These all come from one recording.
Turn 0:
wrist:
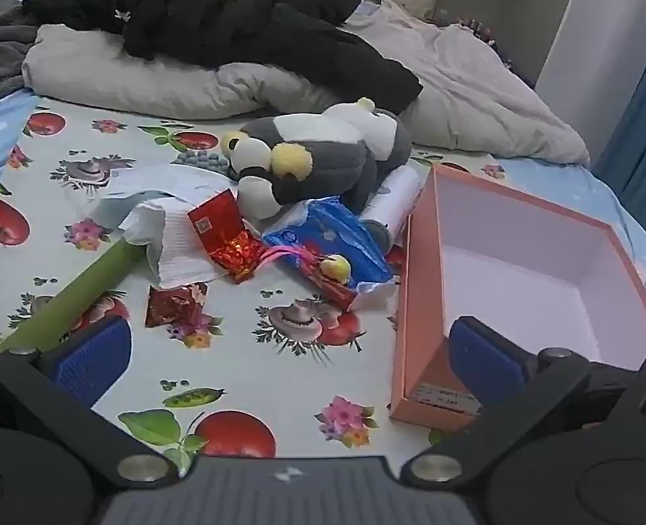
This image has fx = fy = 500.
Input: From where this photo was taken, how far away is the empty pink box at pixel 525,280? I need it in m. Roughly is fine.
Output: 0.70 m
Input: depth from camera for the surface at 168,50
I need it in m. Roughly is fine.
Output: 0.82 m
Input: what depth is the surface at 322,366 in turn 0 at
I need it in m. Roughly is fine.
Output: 0.50 m
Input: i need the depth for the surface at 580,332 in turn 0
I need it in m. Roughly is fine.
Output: 0.64 m
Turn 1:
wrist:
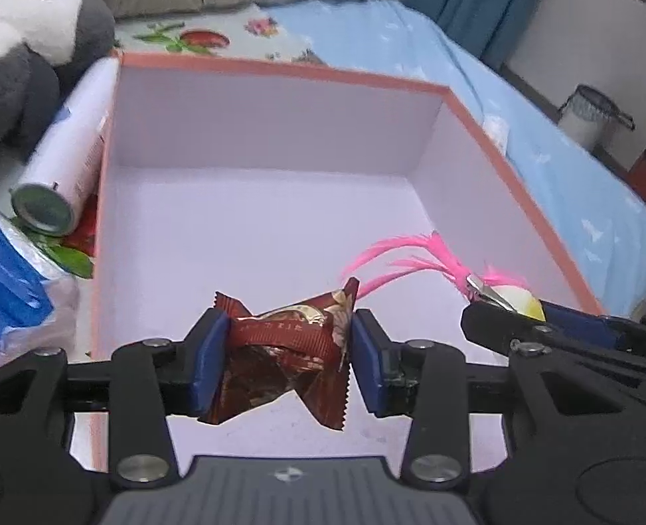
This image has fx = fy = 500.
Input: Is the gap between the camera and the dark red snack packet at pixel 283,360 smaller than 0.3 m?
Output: Yes
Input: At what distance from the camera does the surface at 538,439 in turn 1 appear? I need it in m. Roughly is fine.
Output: 0.07 m
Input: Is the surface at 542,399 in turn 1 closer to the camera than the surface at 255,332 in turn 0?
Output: Yes
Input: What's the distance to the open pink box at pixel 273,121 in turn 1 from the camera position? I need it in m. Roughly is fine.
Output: 0.42 m
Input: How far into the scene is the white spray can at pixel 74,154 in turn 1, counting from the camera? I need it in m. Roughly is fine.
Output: 0.34 m
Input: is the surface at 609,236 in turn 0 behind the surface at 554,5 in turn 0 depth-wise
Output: No
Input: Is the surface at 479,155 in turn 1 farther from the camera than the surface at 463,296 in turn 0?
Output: No
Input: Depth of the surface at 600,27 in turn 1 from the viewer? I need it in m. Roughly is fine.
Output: 1.77 m
